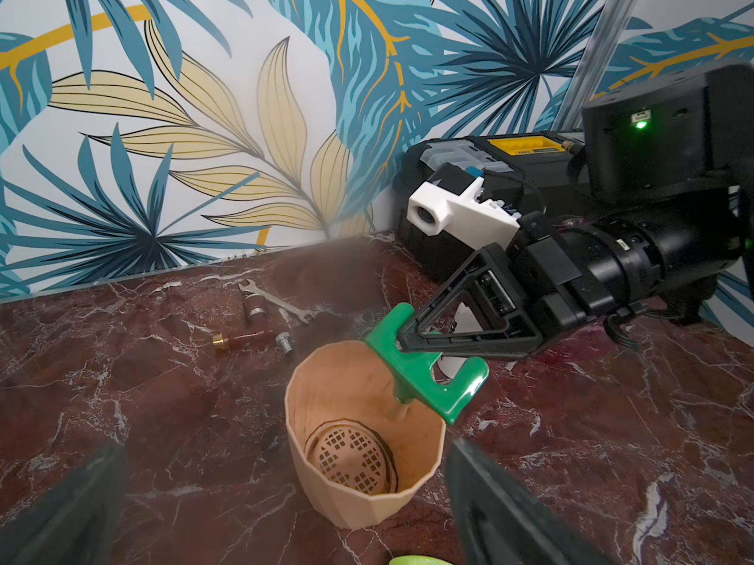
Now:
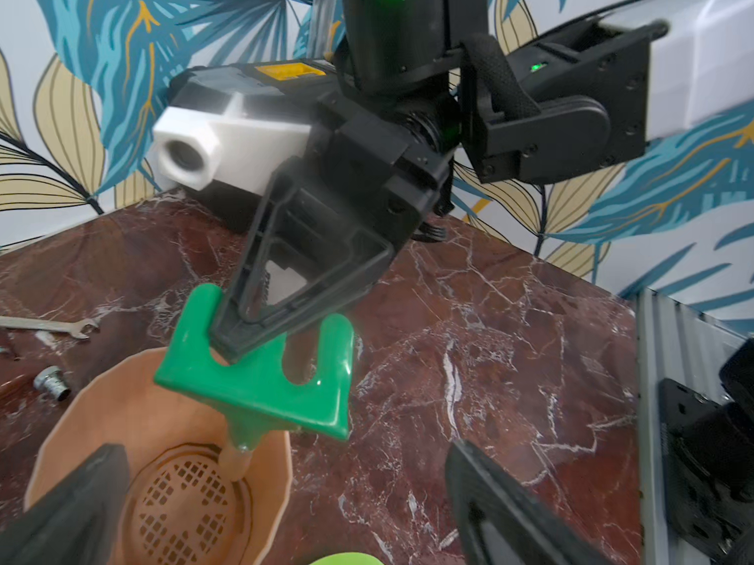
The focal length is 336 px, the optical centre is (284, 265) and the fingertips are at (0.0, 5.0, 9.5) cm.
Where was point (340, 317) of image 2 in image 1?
[481, 361]
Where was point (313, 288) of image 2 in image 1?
[469, 336]
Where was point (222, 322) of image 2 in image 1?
[407, 329]
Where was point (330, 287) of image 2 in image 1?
[480, 340]
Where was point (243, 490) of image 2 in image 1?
[393, 473]
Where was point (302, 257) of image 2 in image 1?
[479, 313]
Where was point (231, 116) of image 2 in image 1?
[464, 200]
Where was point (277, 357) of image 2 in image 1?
[430, 362]
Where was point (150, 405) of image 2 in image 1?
[346, 377]
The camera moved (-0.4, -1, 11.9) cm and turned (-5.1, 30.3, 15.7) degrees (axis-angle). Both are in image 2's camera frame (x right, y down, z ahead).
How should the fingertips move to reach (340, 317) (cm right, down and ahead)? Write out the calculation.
Match in image 1: (481, 361)
Lens distortion: small, but non-square pixels can throw off triangulation
Depth ≈ 14.3 cm
Right of the camera = (x - centre x) · depth / focal length = (340 - 284) · 14.3 / 336 = 2.4 cm
Down from the camera = (y - centre y) · depth / focal length = (317 - 265) · 14.3 / 336 = 2.2 cm
Offset = (right, down, depth) - fingertips = (2.4, 2.2, 14.3) - (0.0, 5.0, 9.5) = (2.4, -2.8, 4.8) cm
Between the fingers? no
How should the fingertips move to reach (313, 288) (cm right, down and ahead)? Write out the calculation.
Match in image 1: (469, 336)
Lens distortion: small, but non-square pixels can throw off triangulation
Depth ≈ 14.0 cm
Right of the camera = (x - centre x) · depth / focal length = (313 - 284) · 14.0 / 336 = 1.2 cm
Down from the camera = (y - centre y) · depth / focal length = (288 - 265) · 14.0 / 336 = 1.0 cm
Offset = (right, down, depth) - fingertips = (1.2, 1.0, 14.0) - (0.0, 5.0, 9.5) = (1.2, -4.0, 4.5) cm
Between the fingers? no
